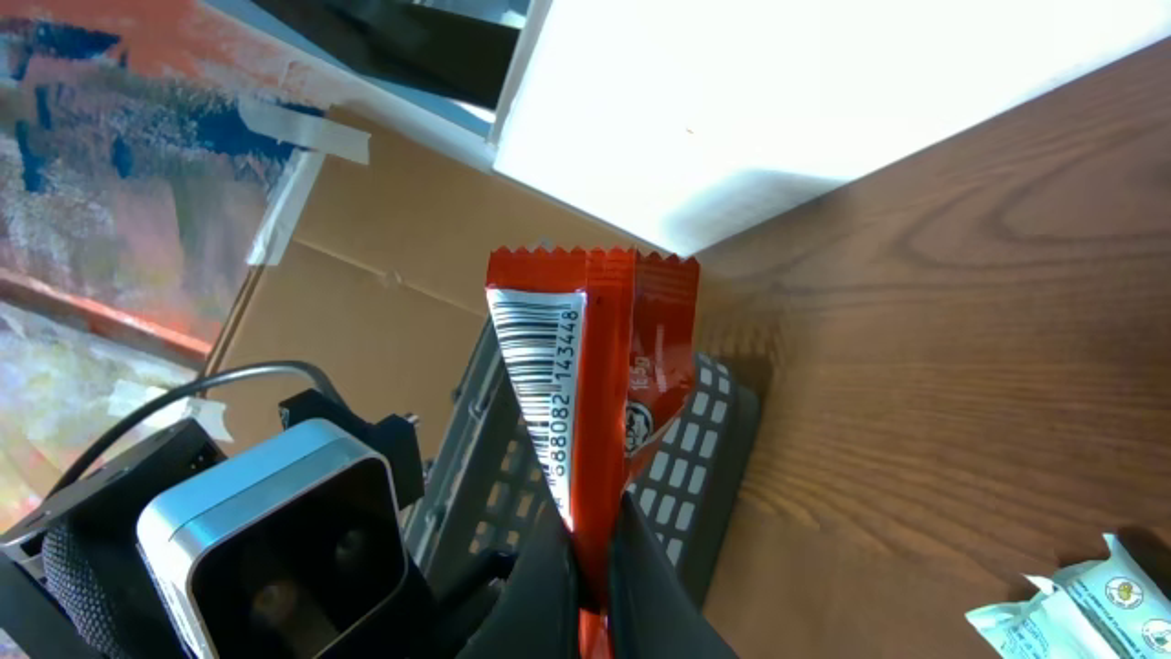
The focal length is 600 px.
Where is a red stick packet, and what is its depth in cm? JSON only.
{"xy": [591, 308], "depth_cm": 8.6}
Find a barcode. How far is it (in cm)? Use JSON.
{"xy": [538, 319], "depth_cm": 8.9}
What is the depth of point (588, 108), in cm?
69.3
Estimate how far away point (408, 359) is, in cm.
94.8
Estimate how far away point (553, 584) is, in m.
0.067
